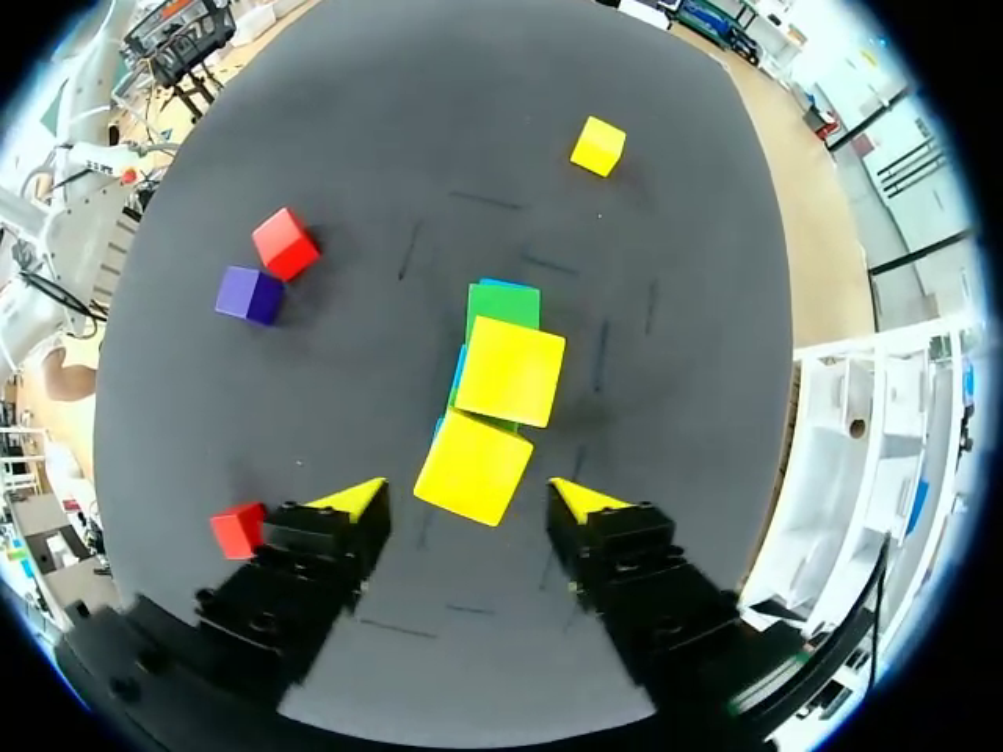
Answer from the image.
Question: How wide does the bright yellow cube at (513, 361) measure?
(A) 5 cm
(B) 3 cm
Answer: (B) 3 cm

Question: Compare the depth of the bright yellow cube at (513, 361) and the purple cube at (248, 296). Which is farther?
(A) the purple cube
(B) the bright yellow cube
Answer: (A) the purple cube

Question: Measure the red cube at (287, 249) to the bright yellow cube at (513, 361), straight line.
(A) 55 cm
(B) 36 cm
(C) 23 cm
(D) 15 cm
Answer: (D) 15 cm

